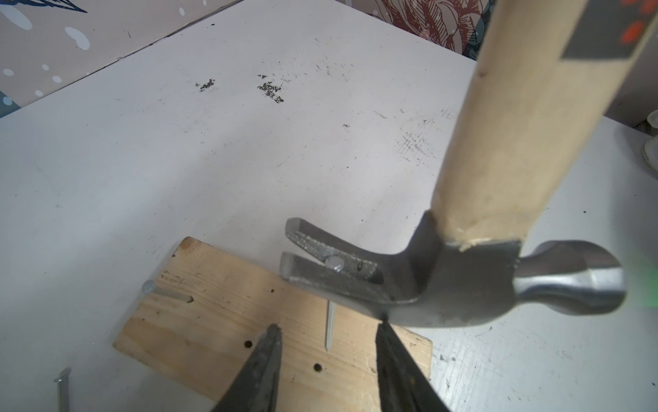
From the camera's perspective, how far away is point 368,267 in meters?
0.096

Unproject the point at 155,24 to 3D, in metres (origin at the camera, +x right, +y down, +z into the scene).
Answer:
(-0.298, -0.285, 0.399)

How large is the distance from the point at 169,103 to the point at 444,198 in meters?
0.370

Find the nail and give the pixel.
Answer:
(329, 320)

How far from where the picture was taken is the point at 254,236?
23.1 cm

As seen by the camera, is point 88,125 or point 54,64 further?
point 54,64

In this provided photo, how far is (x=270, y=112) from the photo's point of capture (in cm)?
31.6

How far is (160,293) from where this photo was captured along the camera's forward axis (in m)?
0.166

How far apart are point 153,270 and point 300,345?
0.510 feet

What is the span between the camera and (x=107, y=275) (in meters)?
0.207

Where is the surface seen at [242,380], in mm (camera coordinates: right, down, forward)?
(-24, 48, 66)

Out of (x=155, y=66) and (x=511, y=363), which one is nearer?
(x=511, y=363)

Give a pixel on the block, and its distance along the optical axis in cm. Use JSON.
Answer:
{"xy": [221, 320], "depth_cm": 16.0}

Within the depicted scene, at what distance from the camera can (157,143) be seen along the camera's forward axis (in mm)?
280

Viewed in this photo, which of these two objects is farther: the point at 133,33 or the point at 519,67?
the point at 133,33

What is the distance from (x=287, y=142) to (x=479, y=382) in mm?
288

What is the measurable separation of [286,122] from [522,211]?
0.931ft

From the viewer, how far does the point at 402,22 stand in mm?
494

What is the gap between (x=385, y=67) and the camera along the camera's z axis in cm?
37.8
